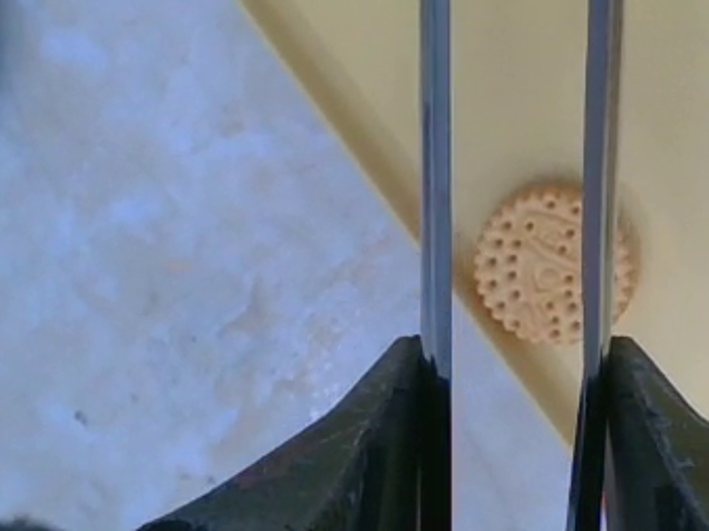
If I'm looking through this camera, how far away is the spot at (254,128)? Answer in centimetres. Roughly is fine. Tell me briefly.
Roughly 31 cm from the viewpoint.
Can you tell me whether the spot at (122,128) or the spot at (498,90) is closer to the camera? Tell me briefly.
Looks like the spot at (498,90).
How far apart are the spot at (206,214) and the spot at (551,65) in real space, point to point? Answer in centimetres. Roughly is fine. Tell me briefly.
Close to 13 cm.
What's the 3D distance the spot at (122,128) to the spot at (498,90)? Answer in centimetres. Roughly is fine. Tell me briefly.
Around 14 cm.
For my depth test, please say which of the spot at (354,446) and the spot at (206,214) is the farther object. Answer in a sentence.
I'd go with the spot at (206,214).
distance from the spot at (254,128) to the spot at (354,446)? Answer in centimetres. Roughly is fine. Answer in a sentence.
It comes to 22 cm.
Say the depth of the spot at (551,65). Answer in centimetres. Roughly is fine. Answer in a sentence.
I'd say 26 cm.
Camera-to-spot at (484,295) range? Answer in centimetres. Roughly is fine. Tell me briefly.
Around 27 cm.
